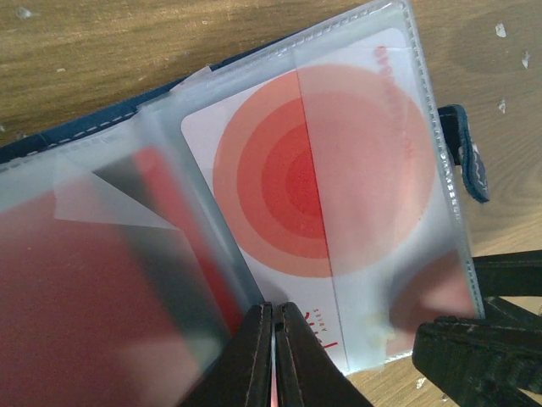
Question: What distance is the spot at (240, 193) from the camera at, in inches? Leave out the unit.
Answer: 3.2

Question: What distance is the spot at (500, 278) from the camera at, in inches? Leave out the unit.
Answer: 3.6

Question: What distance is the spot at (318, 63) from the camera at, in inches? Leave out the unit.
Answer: 3.0

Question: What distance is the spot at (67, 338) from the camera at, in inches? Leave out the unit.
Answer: 2.9

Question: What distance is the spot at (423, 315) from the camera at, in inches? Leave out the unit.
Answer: 3.7

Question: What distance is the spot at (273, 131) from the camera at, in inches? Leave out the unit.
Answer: 3.1

